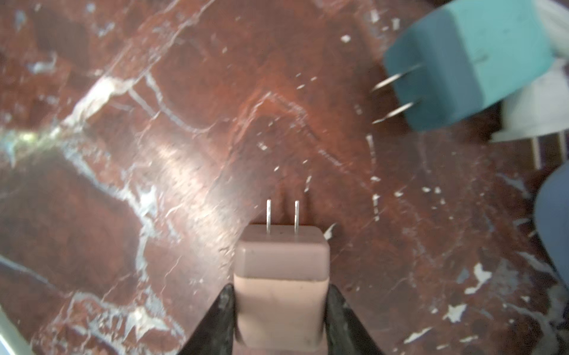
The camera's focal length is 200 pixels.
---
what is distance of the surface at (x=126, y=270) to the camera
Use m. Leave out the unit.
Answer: 0.114
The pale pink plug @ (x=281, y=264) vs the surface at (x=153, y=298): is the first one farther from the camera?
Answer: No
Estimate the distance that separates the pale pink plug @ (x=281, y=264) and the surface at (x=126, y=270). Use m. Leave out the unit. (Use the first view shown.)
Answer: 0.094
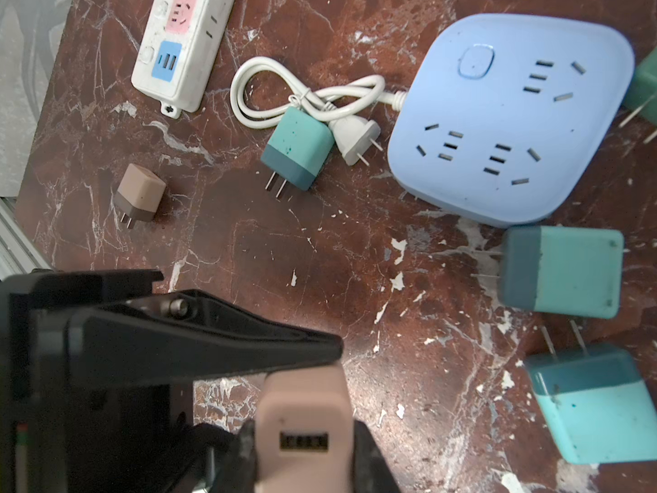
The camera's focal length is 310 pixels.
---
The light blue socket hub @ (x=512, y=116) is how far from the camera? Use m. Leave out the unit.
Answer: 0.176
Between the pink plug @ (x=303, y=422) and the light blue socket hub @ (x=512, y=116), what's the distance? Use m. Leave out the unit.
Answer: 0.178
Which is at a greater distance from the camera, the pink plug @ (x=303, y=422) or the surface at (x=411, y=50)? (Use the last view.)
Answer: surface at (x=411, y=50)
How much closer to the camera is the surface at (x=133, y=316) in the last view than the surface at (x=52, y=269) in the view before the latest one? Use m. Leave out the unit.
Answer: 0.026
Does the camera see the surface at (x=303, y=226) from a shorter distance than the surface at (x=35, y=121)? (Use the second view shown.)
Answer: Yes
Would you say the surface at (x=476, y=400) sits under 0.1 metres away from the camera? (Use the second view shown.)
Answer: No
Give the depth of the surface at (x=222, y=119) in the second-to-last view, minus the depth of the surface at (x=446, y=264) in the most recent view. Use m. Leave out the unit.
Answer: -0.103
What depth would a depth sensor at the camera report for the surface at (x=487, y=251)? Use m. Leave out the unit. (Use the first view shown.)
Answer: 0.109
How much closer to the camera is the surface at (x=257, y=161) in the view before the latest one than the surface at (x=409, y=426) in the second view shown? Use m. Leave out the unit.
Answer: 0.101
